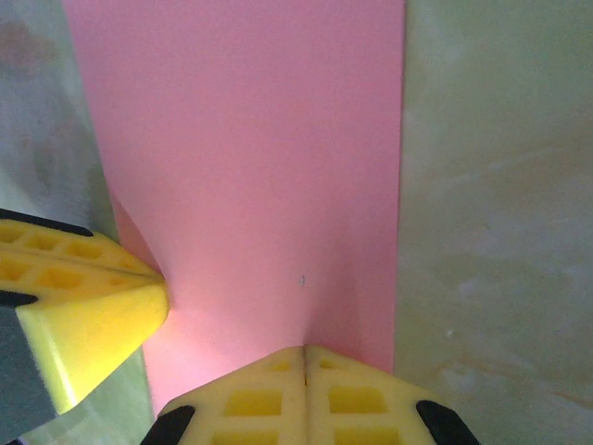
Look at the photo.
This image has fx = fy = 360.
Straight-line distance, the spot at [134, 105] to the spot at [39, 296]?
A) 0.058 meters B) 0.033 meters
A

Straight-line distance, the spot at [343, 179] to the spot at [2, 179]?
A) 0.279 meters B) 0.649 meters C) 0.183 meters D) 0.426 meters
C

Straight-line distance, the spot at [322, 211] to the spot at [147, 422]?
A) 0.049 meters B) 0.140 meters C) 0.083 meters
B

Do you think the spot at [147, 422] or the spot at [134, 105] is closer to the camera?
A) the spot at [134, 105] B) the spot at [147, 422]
A

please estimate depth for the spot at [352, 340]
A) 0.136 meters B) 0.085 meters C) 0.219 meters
B

